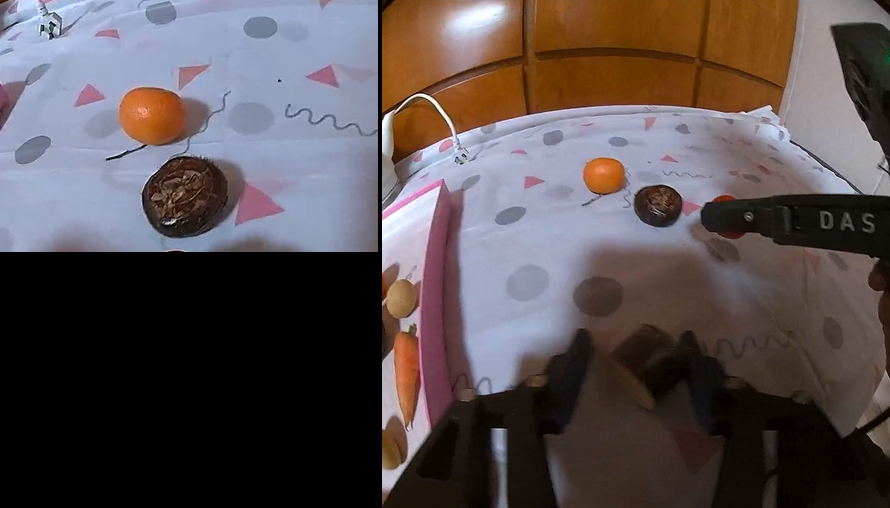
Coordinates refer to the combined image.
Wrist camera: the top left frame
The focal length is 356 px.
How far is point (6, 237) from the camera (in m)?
0.20
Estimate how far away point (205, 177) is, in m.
0.17
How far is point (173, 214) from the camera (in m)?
0.17
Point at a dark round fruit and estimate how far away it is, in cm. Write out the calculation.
Location: (186, 197)
Endpoints: (154, 229), (218, 165)
Apparent span = √((218 - 154)² + (229 - 165)²) = 91 px
True span ≈ 4.3 cm
Distance from the camera = focal length · true span / apparent span = 356 · 4.3 / 91 = 16.8 cm
